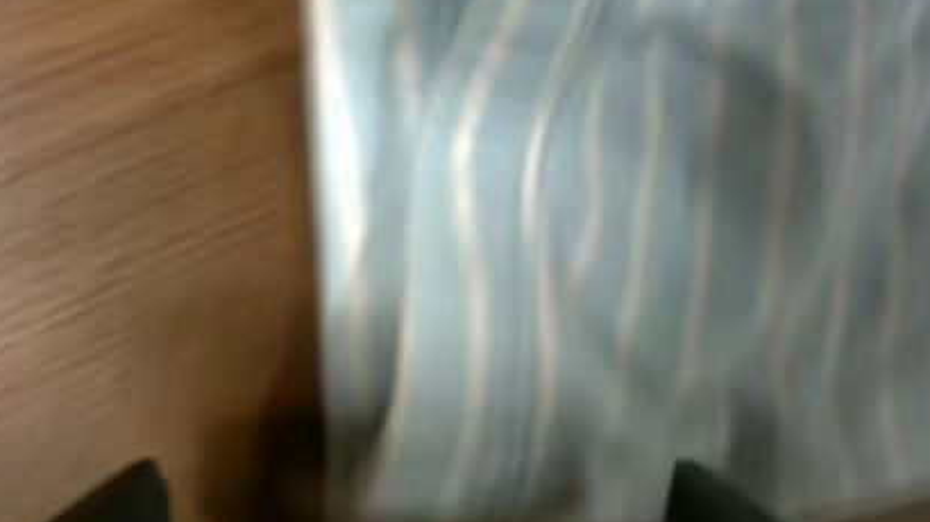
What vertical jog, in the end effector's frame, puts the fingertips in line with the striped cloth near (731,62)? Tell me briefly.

Move 4.6 centimeters up.

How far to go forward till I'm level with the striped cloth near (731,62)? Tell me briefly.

4.3 centimeters forward.

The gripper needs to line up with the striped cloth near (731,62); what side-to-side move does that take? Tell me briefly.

About 4.8 centimeters right.

